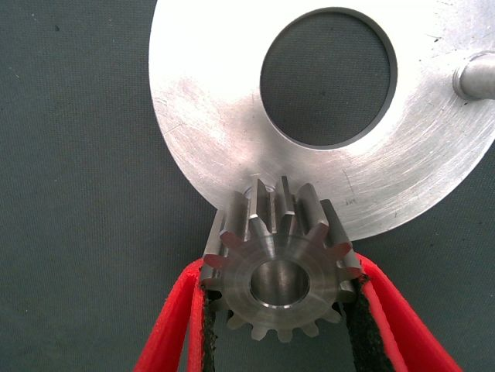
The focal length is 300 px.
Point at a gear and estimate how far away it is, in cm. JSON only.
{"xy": [281, 260], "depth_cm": 7.5}
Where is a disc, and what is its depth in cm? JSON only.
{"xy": [384, 176], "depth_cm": 12.3}
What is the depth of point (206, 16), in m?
0.108
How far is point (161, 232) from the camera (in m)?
0.145
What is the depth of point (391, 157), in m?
0.121
